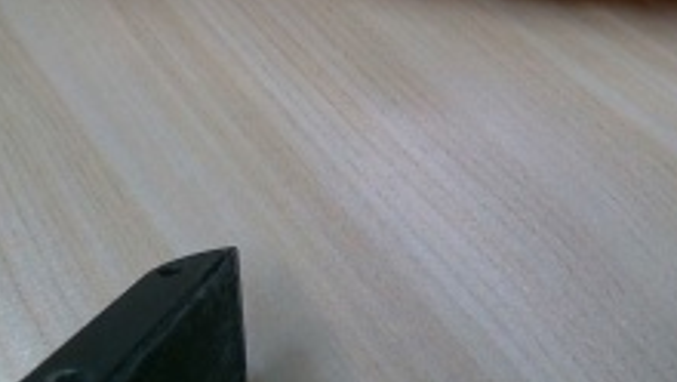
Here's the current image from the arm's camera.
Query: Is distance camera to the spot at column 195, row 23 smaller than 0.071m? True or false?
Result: false
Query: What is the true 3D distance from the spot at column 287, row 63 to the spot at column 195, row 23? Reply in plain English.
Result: In the real scene, the spot at column 287, row 63 and the spot at column 195, row 23 are separated by 0.024m, point to point.
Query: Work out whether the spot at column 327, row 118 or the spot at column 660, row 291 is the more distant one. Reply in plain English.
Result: Of the spot at column 327, row 118 and the spot at column 660, row 291, the more distant from the viewpoint is the spot at column 327, row 118.
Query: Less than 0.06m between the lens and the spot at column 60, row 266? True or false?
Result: false
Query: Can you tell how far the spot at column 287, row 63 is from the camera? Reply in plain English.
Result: From the lens, the spot at column 287, row 63 is about 0.142m away.
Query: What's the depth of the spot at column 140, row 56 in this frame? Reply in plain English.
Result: Measured from the camera, the spot at column 140, row 56 is 0.147m away.
